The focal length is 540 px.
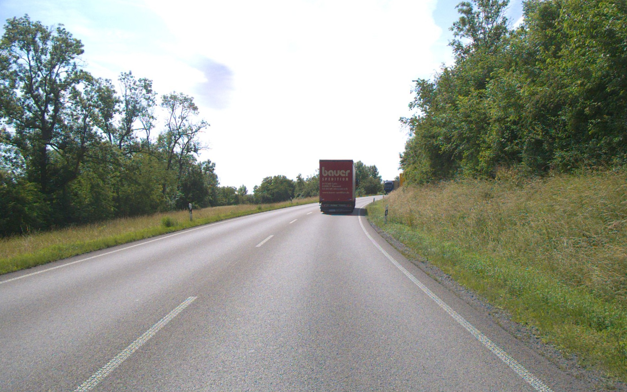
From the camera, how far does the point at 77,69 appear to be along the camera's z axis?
59.9 meters

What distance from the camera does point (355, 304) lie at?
7.56m

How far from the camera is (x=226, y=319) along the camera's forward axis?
6690 mm

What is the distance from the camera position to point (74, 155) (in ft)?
187

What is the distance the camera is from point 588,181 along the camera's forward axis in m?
11.8

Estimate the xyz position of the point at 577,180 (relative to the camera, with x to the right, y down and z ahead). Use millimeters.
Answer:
(6435, -364, 13196)

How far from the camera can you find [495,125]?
73.3 feet

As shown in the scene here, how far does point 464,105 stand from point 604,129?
12807 millimetres

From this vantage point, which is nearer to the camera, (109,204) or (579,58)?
(579,58)

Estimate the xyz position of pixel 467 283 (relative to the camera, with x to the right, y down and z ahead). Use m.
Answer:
(2.69, 1.45, 9.51)

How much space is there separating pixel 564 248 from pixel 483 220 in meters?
7.06

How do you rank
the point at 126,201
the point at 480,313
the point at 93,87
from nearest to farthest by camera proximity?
the point at 480,313
the point at 93,87
the point at 126,201

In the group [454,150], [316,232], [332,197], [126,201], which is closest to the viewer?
[316,232]

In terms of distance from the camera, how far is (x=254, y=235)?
1980cm

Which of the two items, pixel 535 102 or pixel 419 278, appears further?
pixel 535 102

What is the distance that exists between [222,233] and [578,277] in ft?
46.3

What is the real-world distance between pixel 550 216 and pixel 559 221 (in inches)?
8.1

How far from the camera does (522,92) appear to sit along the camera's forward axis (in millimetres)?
18340

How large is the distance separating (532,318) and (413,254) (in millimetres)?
7083

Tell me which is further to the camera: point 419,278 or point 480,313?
point 419,278

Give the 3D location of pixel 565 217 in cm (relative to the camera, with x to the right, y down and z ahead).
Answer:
(524, 42, 1128)

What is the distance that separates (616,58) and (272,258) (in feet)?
29.9

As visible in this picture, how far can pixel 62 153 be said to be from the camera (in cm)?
6305
